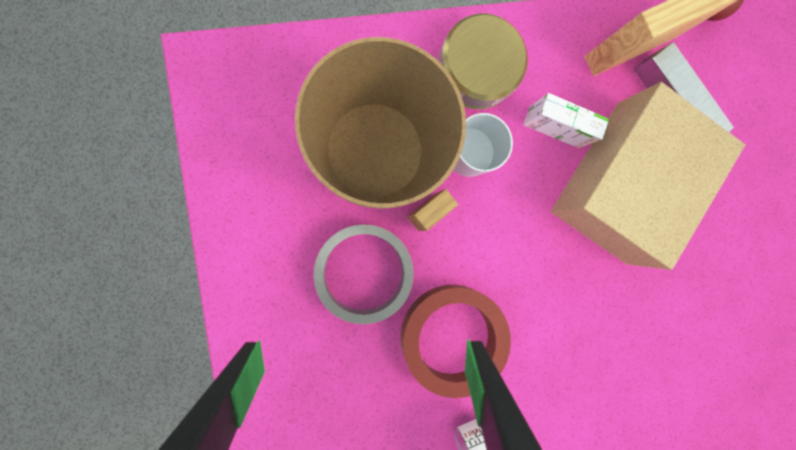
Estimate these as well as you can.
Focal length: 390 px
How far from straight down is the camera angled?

about 6 deg

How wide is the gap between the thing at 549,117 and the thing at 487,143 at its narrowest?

about 0.04 m

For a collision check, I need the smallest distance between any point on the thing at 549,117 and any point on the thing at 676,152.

about 0.01 m

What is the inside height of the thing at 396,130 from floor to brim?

about 0.10 m

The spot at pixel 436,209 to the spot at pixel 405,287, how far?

about 0.08 m

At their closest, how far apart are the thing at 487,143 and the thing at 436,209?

about 0.03 m

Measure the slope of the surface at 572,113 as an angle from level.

about 0 deg

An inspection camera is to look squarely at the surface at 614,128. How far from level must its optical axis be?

about 0 deg

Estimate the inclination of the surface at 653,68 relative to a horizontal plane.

about 89 deg

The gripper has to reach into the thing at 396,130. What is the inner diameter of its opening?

about 0.12 m

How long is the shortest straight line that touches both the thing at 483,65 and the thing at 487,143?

about 0.02 m

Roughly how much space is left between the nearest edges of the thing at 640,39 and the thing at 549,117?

about 0.06 m

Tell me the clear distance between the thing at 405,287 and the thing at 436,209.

about 0.02 m

